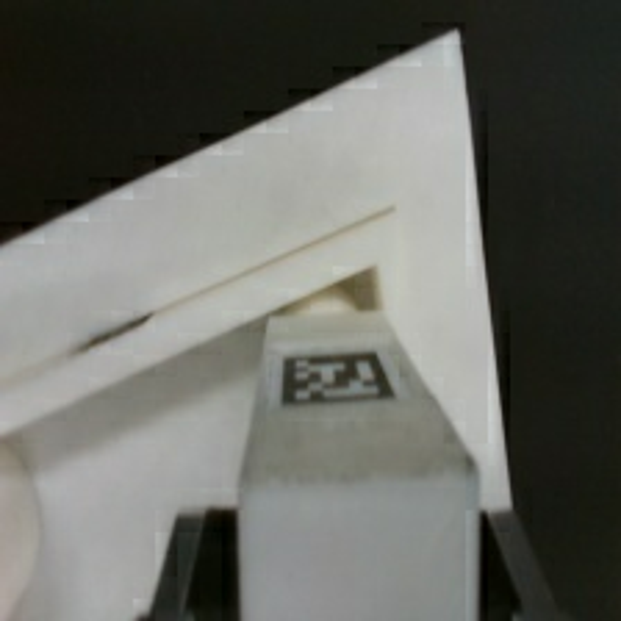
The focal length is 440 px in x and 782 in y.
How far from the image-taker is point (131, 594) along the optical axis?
0.162 metres

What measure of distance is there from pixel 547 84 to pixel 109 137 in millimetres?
140

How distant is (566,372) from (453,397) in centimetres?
5.0

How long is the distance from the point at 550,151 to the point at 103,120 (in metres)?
0.144

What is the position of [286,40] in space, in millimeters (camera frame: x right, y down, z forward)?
(-9, -47, 139)

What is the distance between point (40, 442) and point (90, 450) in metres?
0.018

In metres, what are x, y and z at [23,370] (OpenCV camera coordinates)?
(-0.084, 0.010, 0.126)

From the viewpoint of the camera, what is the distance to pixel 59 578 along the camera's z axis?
0.164m

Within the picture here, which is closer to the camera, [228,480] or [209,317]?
[209,317]

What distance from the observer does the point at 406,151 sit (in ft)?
0.373

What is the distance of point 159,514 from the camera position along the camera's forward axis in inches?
6.20

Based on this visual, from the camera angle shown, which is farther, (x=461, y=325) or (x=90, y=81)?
(x=90, y=81)

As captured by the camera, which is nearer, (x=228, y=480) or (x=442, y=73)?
(x=442, y=73)

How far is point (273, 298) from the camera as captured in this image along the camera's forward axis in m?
0.119

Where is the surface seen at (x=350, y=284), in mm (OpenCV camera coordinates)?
(10, -3, 124)

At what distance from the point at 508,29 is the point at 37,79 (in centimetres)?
15.0

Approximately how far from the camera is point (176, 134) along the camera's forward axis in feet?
0.473

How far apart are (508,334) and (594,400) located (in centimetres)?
3.2

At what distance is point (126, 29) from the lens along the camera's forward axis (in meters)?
0.141

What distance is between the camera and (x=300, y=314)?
0.410 ft

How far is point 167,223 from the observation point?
119mm
